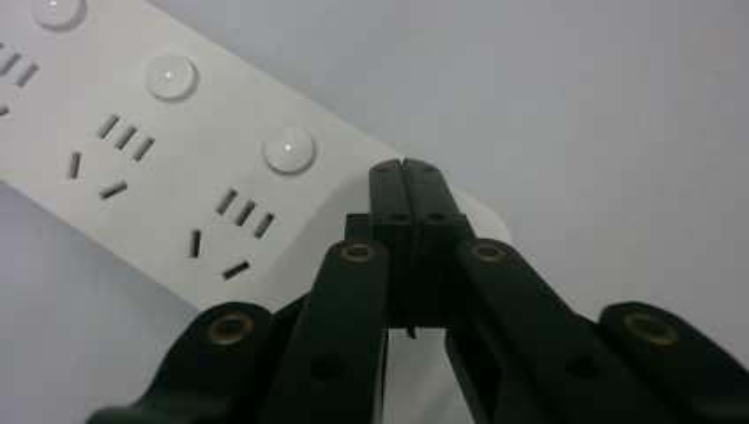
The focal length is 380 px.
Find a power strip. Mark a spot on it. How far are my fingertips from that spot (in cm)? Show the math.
Where the fingertips would meet: pixel (391, 195), depth ~ 10.8 cm
Power strip: pixel (177, 133), depth ~ 11.3 cm
Ahead = object depth - fingertip depth = 11.3 - 10.8 = 0.5 cm
Right of the fingertips ~ -6.3 cm
Down from the fingertips ~ -1.9 cm
Straight-line distance = sqrt(ahead**2 + right**2 + down**2) = sqrt(0.5**2 + (-6.3)**2 + (-1.9)**2) = 6.6 cm
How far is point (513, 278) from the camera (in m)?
0.067
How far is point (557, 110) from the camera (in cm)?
15.2
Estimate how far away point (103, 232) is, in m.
0.107
